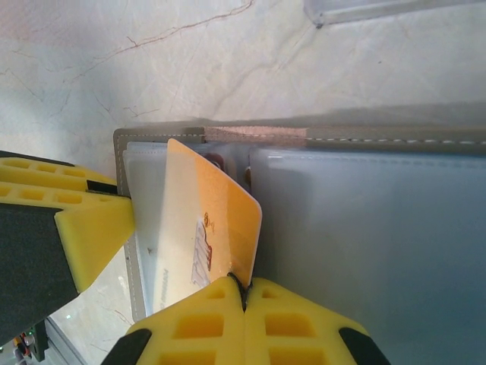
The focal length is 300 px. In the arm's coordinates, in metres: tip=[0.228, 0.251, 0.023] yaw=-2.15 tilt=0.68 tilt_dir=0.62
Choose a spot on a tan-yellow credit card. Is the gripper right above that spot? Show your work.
Tan-yellow credit card: at (206, 220)
Spot straight below the gripper: (271, 274)
Error right in the picture ≈ -0.020 m
Error up in the picture ≈ 0.019 m
Picture right, in the arm's axes = (cos(yaw), sin(yaw)) = (cos(-2.15), sin(-2.15)) = (-0.547, -0.837)
Picture up, in the arm's axes = (-sin(yaw), cos(yaw)) = (0.837, -0.547)
Move = error right * picture right + error up * picture up = -0.020 * (-0.547, -0.837) + 0.019 * (0.837, -0.547) = (0.027, 0.006) m
New position = tip + move = (0.228, 0.251) + (0.027, 0.006) = (0.255, 0.257) m
Distance to move = sqrt(0.027^2 + 0.006^2) = 0.028 m
Lined up (within 0.02 m)? 0.028 >= 0.02, so no
